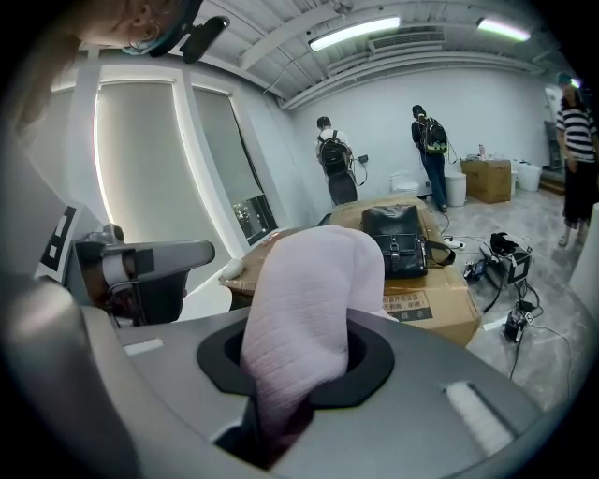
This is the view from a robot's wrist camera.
Can you tell how far the spot at (264, 148) is from the camera?
1.62 m
Can you tell how far the spot at (250, 269) is from the camera?
0.80 m
Can you tell how far the spot at (247, 204) is from the camera?
1.80 m
Can you tell how far the spot at (243, 150) is from the camera?
1.62 m
Can you tell how far the spot at (271, 245) is from the camera?
1.07 m
Can you tell how far the spot at (403, 156) is from the camera?
1.93 m
Using depth, how far is the spot at (250, 269) from the spot at (243, 150)?
1.61 m
Less than 0.8 m between the lens and the spot at (220, 114)?
no
